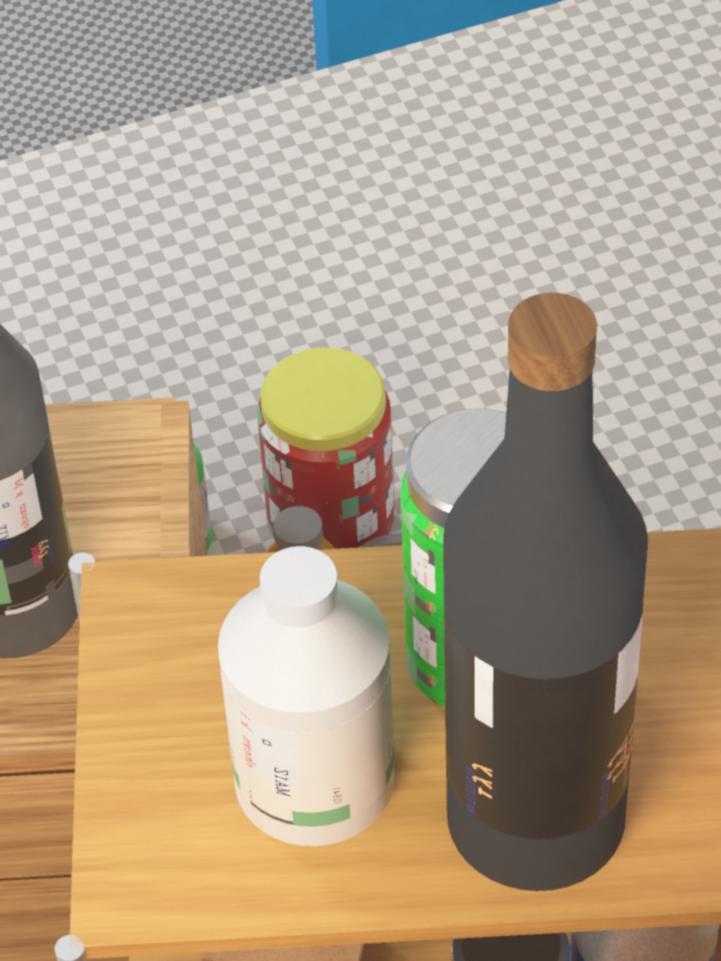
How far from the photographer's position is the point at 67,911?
1.534 meters

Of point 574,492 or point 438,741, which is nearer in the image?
point 574,492

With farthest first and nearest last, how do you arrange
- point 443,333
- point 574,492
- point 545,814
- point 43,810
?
point 443,333
point 43,810
point 545,814
point 574,492

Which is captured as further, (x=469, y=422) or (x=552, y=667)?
(x=469, y=422)

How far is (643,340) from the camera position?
1929mm

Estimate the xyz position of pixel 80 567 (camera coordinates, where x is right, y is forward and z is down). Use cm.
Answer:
(-12.9, 121.1, 4.0)

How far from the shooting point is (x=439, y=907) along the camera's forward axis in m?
1.089

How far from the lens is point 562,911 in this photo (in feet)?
3.561

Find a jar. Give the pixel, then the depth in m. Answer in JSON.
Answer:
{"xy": [329, 444], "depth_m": 1.707}

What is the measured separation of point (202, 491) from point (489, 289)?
0.321 metres

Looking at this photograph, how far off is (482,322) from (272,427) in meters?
0.283

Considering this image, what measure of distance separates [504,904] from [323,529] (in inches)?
27.54

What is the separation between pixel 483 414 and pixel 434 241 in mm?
938

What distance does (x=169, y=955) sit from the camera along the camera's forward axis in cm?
133.8

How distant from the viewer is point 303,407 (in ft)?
5.640

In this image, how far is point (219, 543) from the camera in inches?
71.57

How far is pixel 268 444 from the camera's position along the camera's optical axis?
68.10 inches

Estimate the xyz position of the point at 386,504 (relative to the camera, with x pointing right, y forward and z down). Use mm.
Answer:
(18, 1785, 16)
